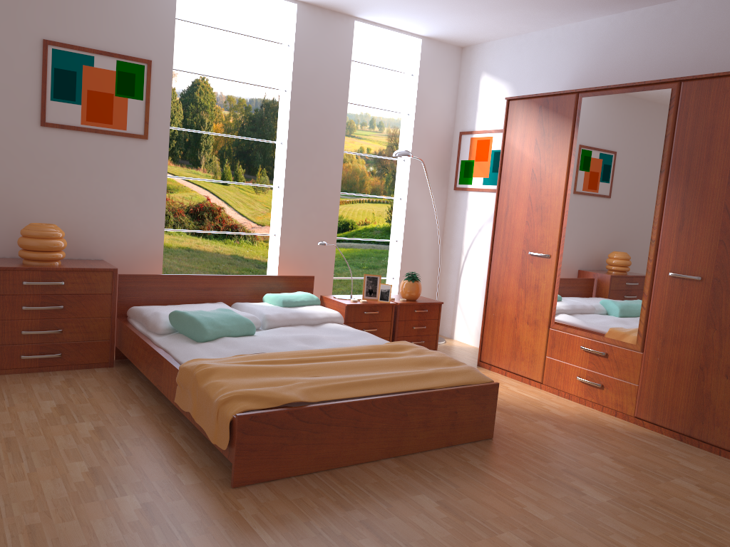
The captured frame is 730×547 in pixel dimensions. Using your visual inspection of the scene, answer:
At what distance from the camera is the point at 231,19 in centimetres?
652

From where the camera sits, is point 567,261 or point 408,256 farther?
point 408,256

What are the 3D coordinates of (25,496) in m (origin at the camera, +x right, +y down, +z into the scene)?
(-1.22, 0.80, 2.27)

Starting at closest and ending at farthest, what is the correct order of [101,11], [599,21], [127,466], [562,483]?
[127,466]
[562,483]
[101,11]
[599,21]

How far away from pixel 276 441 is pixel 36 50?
9.46 ft

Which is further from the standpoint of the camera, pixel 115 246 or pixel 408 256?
pixel 408 256

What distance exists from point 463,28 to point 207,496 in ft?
13.4

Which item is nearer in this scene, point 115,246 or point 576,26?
point 115,246

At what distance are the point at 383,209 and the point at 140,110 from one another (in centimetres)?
365

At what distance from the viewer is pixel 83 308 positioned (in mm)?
3782

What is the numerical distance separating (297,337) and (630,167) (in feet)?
7.27

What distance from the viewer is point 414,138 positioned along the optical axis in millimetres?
5473

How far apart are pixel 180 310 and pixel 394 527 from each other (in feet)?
6.17

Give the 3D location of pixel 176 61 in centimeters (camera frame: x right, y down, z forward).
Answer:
(-188, -211, 630)

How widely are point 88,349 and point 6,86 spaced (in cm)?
163

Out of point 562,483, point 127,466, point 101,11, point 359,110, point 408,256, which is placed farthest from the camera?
point 359,110

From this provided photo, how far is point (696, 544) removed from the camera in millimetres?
2350

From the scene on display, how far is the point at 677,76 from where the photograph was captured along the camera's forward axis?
3.99m

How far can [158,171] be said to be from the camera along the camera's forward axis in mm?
4305

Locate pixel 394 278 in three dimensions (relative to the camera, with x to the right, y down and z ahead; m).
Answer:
(0.26, 0.05, 5.65)

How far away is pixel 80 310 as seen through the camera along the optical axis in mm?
3770

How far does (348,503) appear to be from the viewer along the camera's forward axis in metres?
2.42

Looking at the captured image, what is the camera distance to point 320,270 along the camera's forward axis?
5132 millimetres
